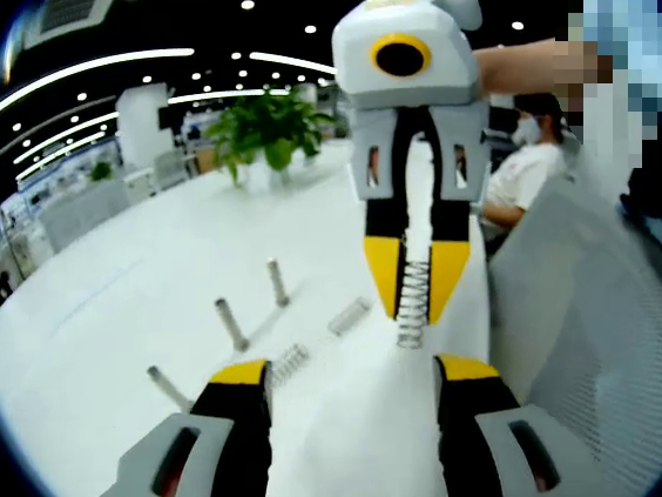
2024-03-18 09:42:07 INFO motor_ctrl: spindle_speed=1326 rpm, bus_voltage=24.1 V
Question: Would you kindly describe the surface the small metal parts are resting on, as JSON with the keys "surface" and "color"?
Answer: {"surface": "tabletop", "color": "white"}

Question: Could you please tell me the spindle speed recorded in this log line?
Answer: The recorded spindle speed is 1326 rpm.

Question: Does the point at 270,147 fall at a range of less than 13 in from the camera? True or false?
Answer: False.

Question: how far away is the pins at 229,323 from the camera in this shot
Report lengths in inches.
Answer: 7.9

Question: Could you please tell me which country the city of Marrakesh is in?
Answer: Marrakesh is in Morocco.

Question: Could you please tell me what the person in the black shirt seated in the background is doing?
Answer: The person seated in the background is actually wearing a white shirt, and they appear to be sitting at the table.

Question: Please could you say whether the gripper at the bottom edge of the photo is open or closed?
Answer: It is open.

